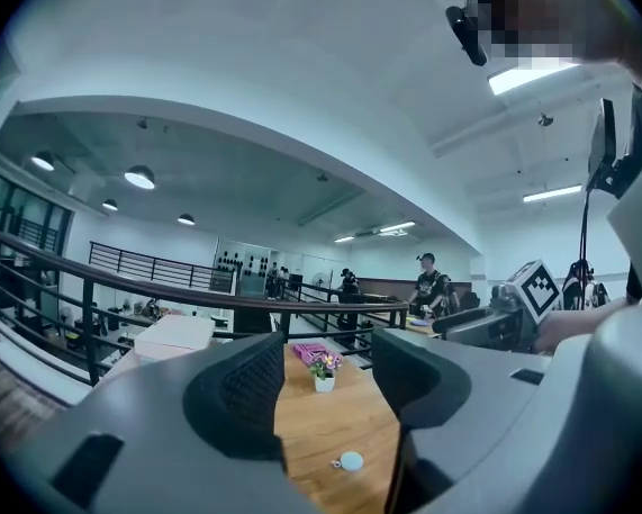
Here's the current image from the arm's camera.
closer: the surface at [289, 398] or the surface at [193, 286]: the surface at [289, 398]
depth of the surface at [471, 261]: 3.5 meters
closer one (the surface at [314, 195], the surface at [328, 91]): the surface at [328, 91]
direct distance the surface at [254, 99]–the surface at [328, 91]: 0.8 meters
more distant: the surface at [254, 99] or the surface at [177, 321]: the surface at [254, 99]
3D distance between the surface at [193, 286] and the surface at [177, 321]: 5.9 meters
